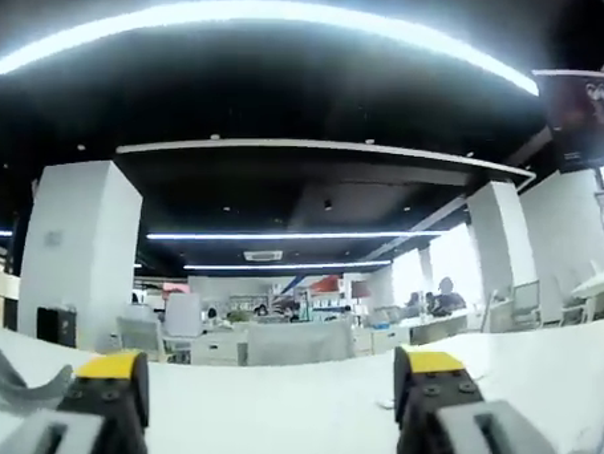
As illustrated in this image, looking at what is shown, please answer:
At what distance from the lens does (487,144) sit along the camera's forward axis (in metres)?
3.36

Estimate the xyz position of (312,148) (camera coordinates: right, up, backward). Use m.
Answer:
(0.139, 0.935, -3.247)

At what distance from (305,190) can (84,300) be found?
328.4 cm

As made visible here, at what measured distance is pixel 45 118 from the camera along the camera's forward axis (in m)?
1.88

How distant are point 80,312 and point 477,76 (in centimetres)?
471.3

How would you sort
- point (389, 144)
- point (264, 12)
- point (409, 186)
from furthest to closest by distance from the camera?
point (409, 186), point (389, 144), point (264, 12)

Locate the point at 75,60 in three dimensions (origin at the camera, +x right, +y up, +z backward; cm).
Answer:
(-190.8, 147.2, -149.2)

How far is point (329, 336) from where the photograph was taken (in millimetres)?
1176

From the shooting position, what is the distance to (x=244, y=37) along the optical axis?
1.85 metres

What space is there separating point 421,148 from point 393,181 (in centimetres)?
79.0

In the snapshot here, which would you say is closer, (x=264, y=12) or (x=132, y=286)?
(x=264, y=12)

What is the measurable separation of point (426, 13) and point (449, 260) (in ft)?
18.50

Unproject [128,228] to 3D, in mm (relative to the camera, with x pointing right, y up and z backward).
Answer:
(-2178, -31, -3047)

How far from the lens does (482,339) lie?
2.965 ft

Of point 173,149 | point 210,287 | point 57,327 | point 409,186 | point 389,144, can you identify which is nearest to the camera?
point 57,327

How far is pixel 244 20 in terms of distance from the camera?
5.553 ft

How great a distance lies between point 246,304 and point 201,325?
315.7 cm

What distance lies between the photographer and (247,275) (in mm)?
5619

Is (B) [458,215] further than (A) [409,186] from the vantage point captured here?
Yes

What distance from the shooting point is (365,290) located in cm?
561.5

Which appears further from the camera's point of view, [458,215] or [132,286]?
[458,215]

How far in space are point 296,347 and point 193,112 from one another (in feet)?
7.88

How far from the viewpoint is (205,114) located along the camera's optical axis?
2570 millimetres
